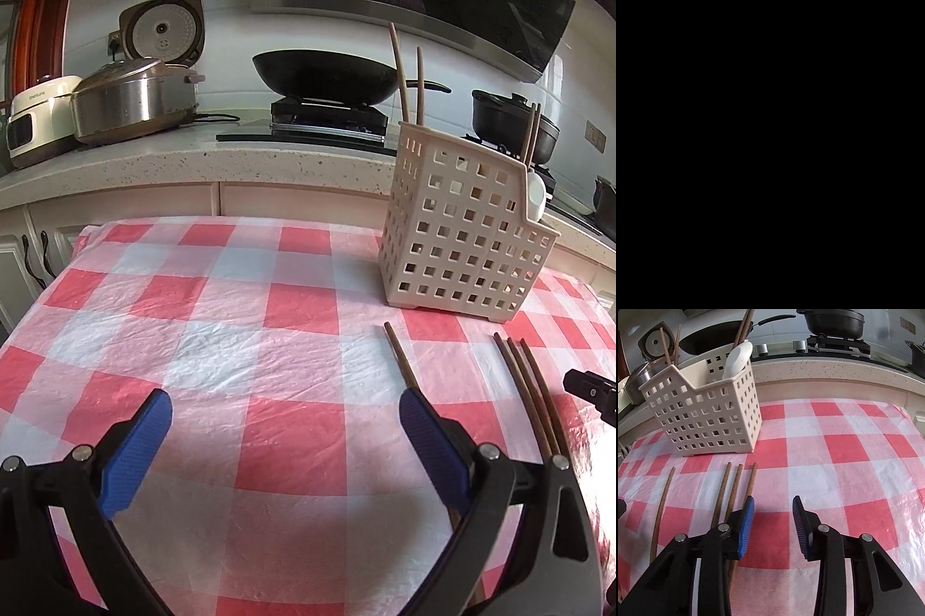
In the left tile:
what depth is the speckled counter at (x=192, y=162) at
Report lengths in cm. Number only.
28.8
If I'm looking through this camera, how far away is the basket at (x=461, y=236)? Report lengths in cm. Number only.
19.8
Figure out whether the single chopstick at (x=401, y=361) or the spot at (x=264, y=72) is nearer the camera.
single chopstick at (x=401, y=361)
